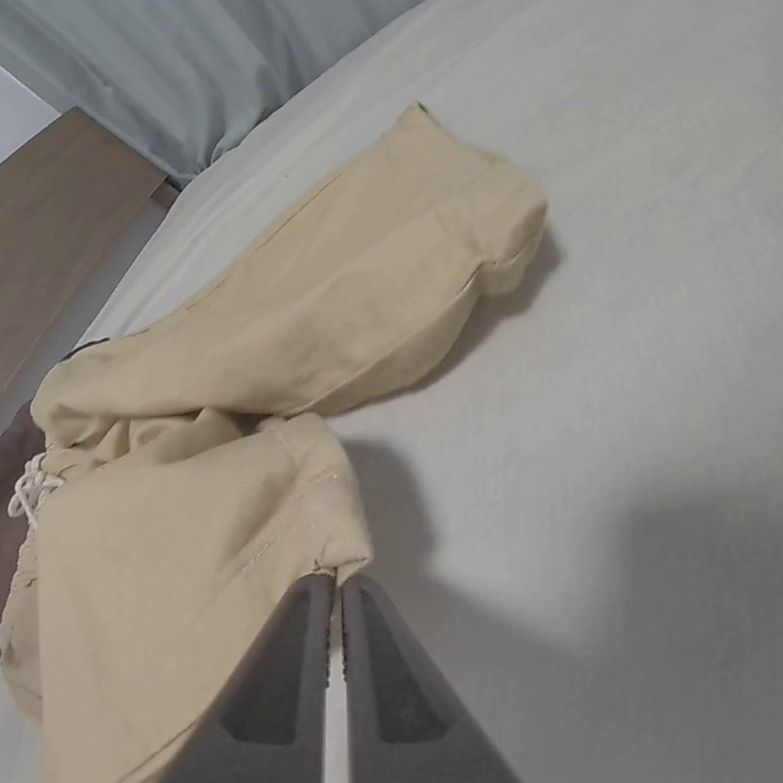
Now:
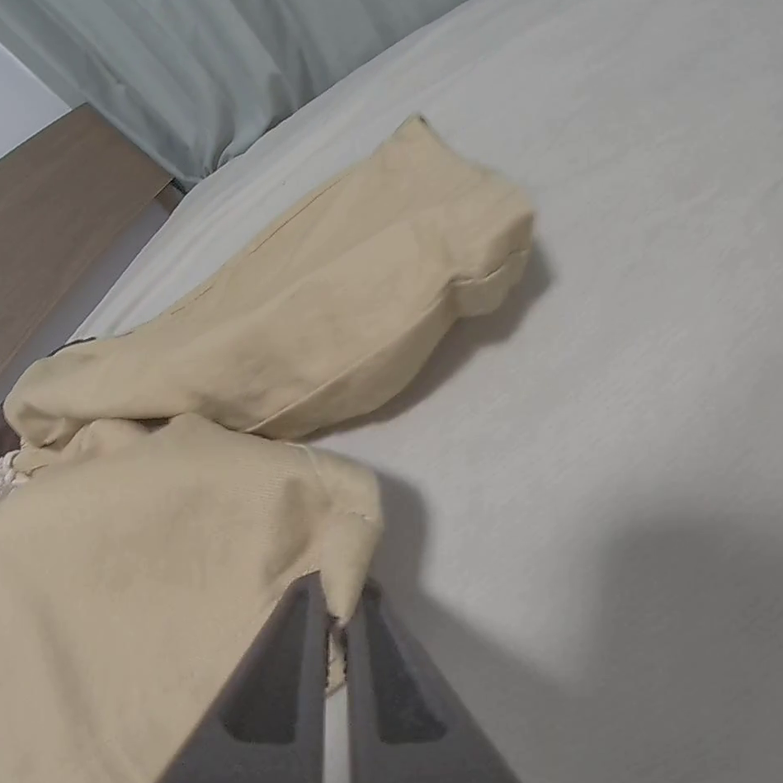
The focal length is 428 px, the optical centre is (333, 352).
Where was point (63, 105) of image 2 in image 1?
[52, 110]
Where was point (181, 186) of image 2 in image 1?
[176, 184]
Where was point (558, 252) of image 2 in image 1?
[564, 230]
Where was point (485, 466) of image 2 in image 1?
[516, 417]
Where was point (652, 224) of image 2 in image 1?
[646, 199]
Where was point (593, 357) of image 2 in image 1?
[602, 318]
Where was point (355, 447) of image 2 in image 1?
[395, 413]
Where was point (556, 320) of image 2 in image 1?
[567, 289]
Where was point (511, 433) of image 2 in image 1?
[536, 388]
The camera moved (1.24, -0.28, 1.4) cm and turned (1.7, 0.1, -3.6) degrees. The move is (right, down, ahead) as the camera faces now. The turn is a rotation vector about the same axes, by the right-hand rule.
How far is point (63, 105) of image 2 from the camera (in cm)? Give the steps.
Same point in image 1: (52, 110)
Lens distortion: too large to triangulate
Estimated depth ≈ 115.1 cm
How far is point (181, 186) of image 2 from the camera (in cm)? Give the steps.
Same point in image 1: (176, 184)
Lens distortion: too large to triangulate
Estimated depth ≈ 134.0 cm
